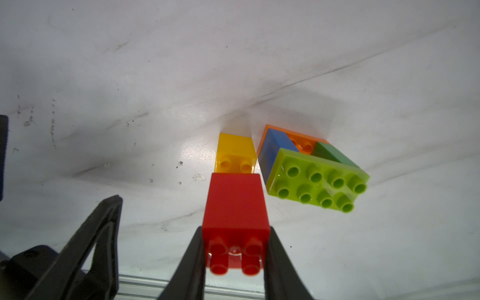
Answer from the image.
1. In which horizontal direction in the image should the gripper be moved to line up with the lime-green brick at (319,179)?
Right.
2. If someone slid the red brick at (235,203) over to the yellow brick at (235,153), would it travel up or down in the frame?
Up.
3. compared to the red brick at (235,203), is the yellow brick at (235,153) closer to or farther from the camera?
Farther.
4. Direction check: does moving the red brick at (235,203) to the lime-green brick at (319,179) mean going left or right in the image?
Right.
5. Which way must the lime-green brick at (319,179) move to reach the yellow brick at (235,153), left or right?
Left.
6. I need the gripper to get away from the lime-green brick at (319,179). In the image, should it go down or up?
Down.
